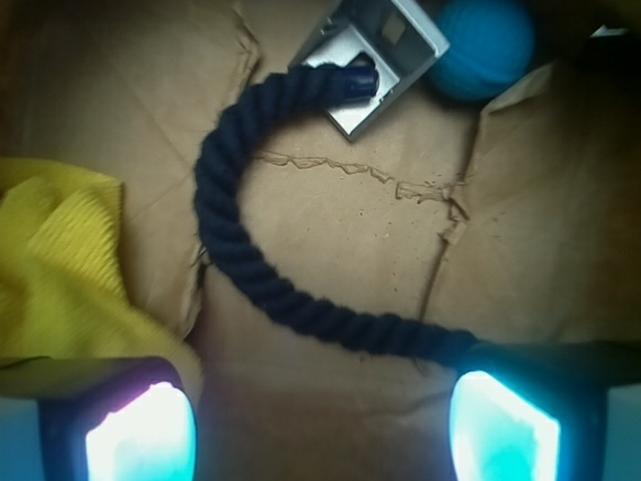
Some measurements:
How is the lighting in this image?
Dim, with dark corners and bright glare at the bottom
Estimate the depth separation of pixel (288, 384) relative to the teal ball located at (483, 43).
32 mm.
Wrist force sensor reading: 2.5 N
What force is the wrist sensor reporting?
The wrist sensor is reporting a force of 2.5 N.
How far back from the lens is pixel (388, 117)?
165 mm.
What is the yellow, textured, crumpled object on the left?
A yellow cloth
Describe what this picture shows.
A dark blue twisted rope lies curved on creased brown cardboard or paper, with a silver metal-looking piece, a blue ball and a yellow cloth around it, and two brightly glowing gripper fingers at the bottom.
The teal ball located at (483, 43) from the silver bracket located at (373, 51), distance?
43 mm.
